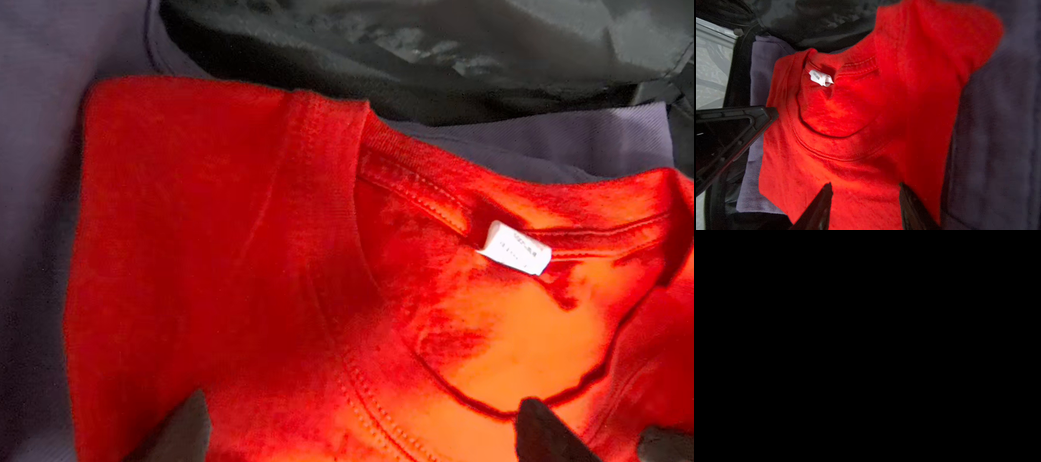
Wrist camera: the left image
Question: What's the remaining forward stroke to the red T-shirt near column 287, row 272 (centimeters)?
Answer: The red T-shirt near column 287, row 272: 2.9 cm.

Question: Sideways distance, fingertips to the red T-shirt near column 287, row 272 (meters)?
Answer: 0.019 m to the left or so.

